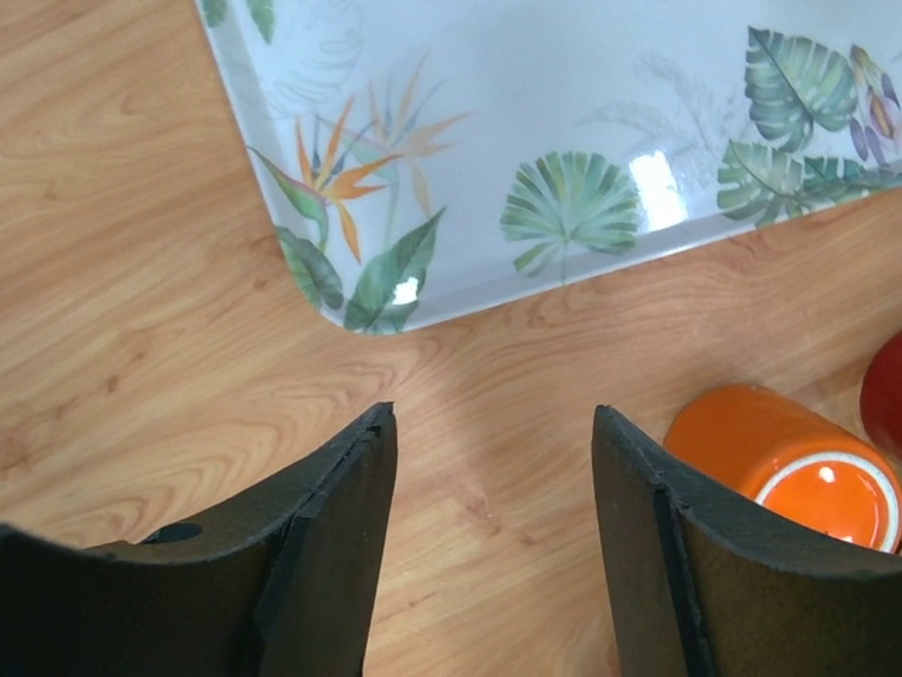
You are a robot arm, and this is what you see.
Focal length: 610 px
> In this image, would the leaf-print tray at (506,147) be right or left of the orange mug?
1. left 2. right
1
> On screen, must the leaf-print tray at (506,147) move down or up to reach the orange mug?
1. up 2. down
2
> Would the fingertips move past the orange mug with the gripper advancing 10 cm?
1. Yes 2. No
1
